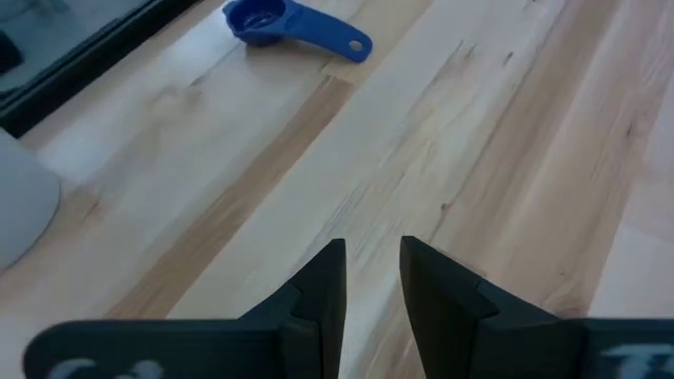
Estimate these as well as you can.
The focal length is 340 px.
Q1. Is the gripper currently to the right of the dark blue cup, so that it must move left?
A1. Yes

Q2. Looking at this photo, what's the depth of the dark blue cup?
A2. Approximately 271 millimetres

